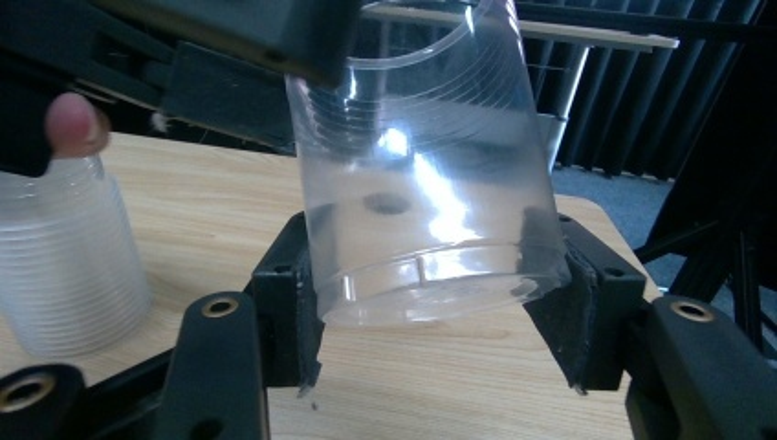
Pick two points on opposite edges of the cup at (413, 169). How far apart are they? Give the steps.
True size ≈ 4.9 cm
Opposite edges: (302, 192), (541, 144)
Size in pixels = sqrt((541 - 302)^2 + (192 - 144)^2) = 244 px
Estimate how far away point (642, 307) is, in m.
0.071
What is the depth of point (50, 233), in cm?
19.5
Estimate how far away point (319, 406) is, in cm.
22.1
